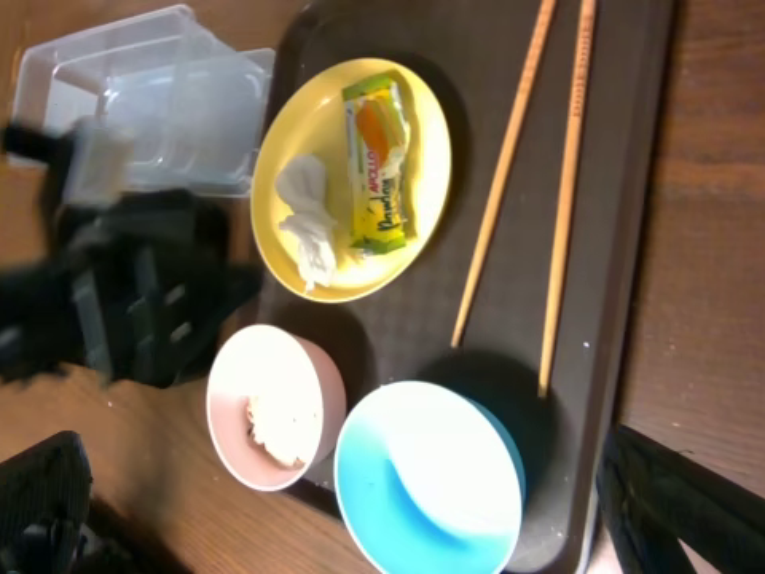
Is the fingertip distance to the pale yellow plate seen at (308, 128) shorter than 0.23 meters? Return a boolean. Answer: False
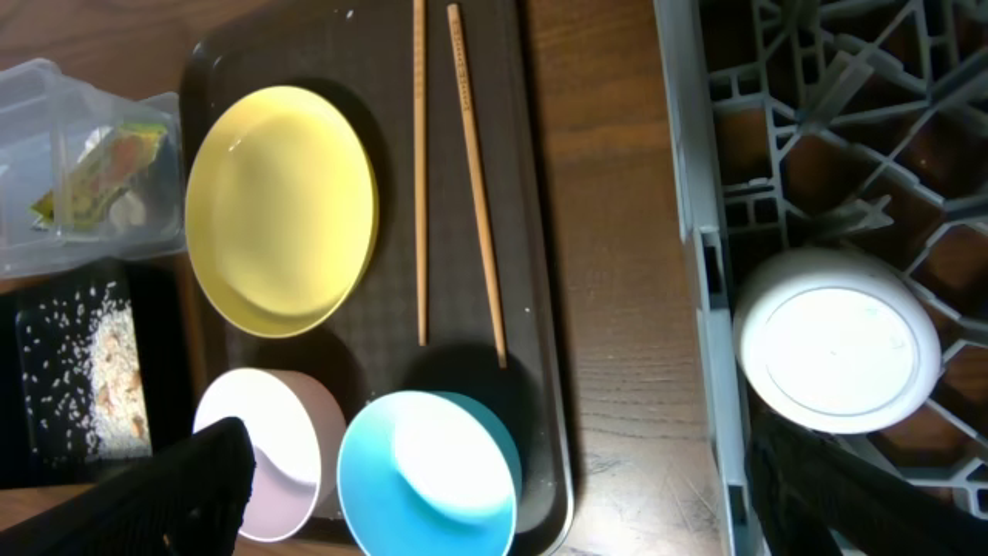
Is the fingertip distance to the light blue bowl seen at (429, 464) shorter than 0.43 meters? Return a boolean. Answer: True
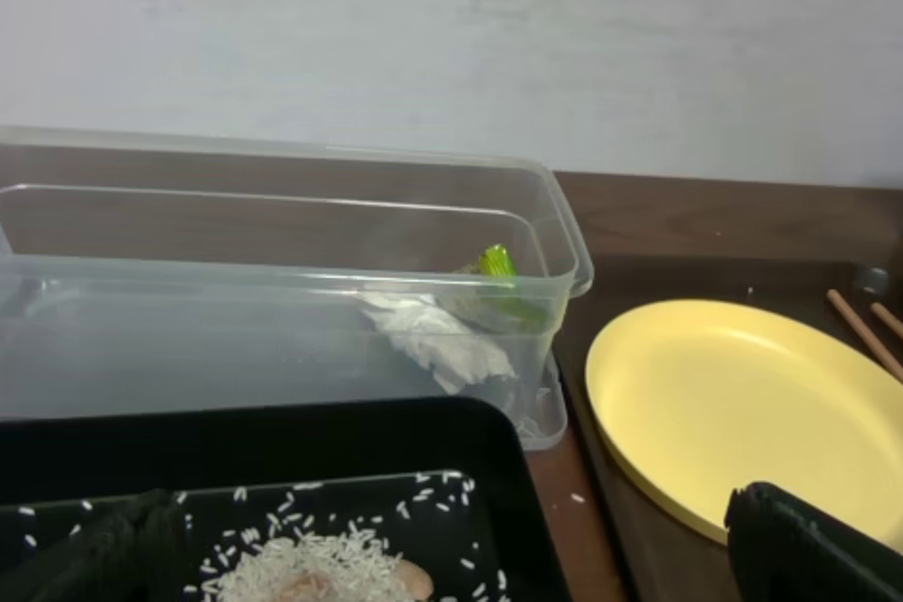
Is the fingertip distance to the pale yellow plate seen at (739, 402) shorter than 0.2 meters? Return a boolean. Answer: False
